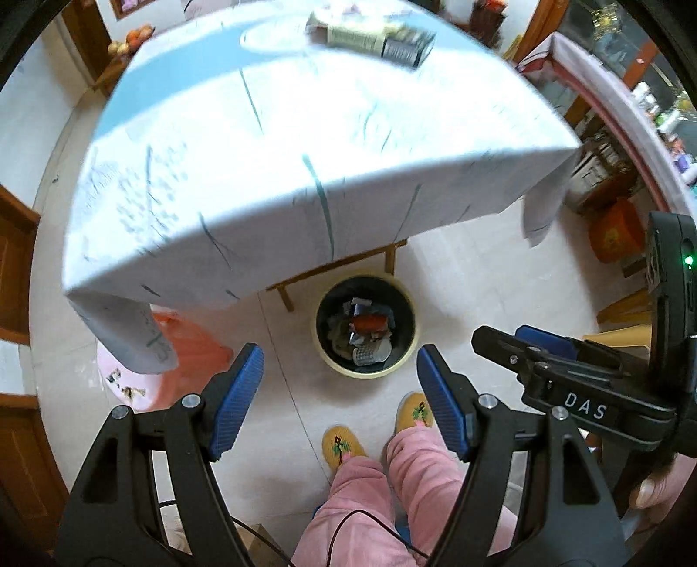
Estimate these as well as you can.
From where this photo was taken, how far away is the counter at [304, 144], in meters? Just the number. 0.199
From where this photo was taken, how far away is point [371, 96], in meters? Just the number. 0.223
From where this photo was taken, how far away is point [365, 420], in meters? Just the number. 0.740
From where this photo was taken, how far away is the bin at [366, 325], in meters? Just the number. 0.696
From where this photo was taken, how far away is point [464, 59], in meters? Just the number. 0.279
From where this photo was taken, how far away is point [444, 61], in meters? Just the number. 0.267
